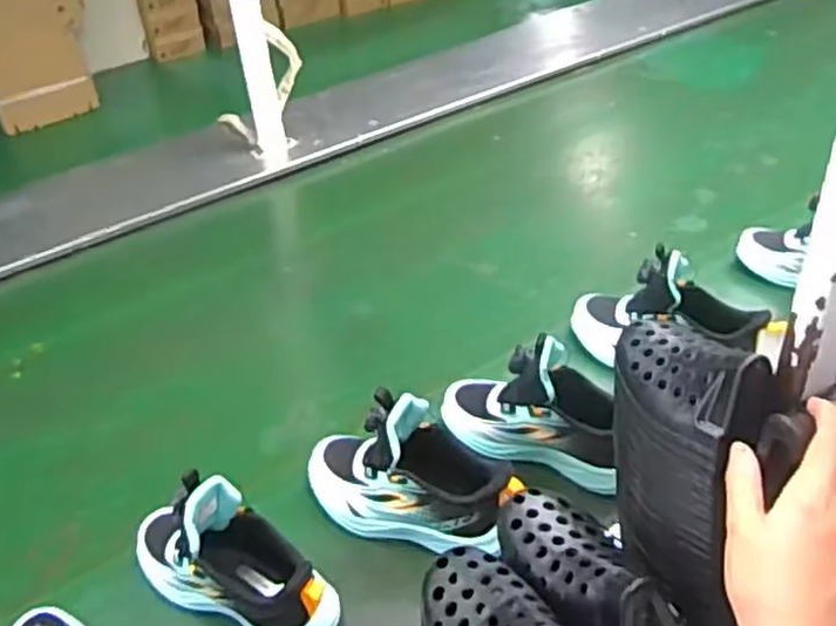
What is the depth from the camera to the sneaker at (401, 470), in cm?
68.7
